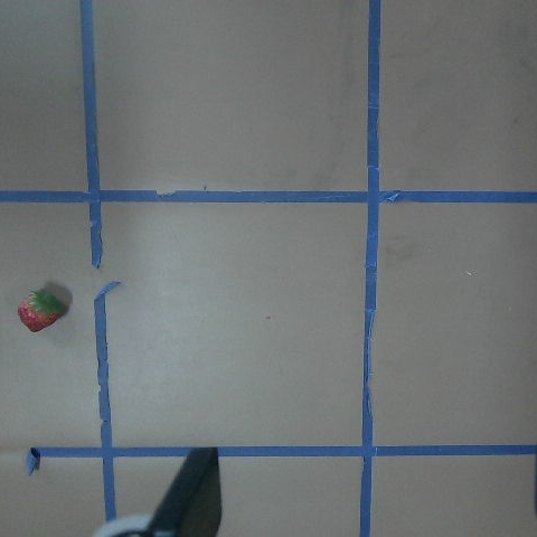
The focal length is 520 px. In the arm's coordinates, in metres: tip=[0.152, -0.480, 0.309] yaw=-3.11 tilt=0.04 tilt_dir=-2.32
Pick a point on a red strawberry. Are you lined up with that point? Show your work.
Red strawberry: at (40, 308)
Where the gripper would land: (342, 307)
Gap right in the picture ≈ -0.258 m
Gap up in the picture ≈ 0.011 m
Picture right, in the arm's axes = (cos(yaw), sin(yaw)) = (cos(-3.11), sin(-3.11)) = (-1.000, -0.032)
Picture up, in the arm's axes = (-sin(yaw), cos(yaw)) = (0.032, -1.000)
Move = gap right · picture right + gap up · picture up = -0.258 · (-1.000, -0.032) + 0.011 · (0.032, -1.000) = (0.258, -0.003) m
Goal = tip + move = (0.152, -0.480) + (0.258, -0.003) = (0.410, -0.483) m
Distance to move = √(0.258² + (-0.003)²) = 0.258 m
Lined up (within 0.02 m)? 0.258 ≥ 0.02, so no
